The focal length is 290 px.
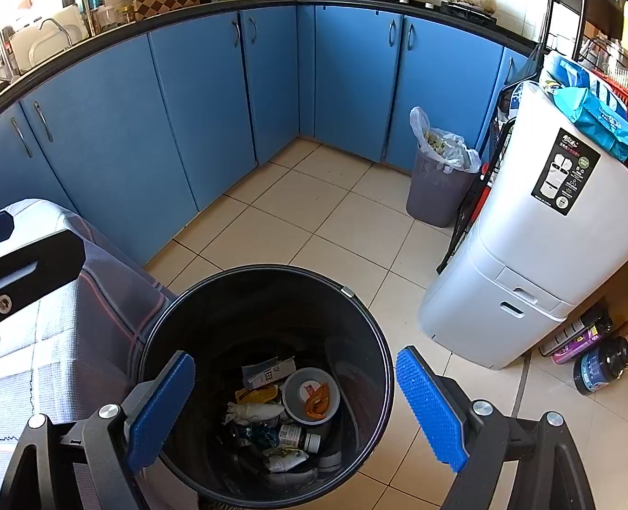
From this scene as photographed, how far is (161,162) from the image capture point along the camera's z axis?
765 mm

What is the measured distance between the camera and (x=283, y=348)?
1.365 ft

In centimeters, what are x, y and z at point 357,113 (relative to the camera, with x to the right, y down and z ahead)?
(19.9, -63.2, 115.7)

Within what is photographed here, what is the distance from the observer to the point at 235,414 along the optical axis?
35.5 cm

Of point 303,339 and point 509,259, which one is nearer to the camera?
point 303,339

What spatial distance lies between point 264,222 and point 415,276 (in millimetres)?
581

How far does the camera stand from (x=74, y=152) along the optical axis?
484 mm

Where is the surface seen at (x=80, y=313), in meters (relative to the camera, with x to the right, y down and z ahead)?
(-0.180, 0.042, 0.163)

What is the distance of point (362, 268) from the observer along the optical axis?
3.104 ft

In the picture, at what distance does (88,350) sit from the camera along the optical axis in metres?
0.16

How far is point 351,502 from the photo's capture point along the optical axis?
494mm

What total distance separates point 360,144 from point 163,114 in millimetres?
887

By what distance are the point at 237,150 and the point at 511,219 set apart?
977 millimetres

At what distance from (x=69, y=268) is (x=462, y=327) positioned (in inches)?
31.55

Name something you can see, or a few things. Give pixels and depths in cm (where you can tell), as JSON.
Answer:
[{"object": "plastic bag", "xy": [453, 155], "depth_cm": 86.8}, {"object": "small bottle", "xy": [298, 437], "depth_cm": 34.4}, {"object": "black round trash bin", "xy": [184, 316], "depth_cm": 25.8}, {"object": "white tall container", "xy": [551, 237]}, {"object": "plaid cloth", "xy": [63, 330], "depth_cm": 14.8}]

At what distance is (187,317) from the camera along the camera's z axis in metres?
0.26

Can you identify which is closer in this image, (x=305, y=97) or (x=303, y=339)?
(x=303, y=339)

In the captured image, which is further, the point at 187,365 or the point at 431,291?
the point at 431,291
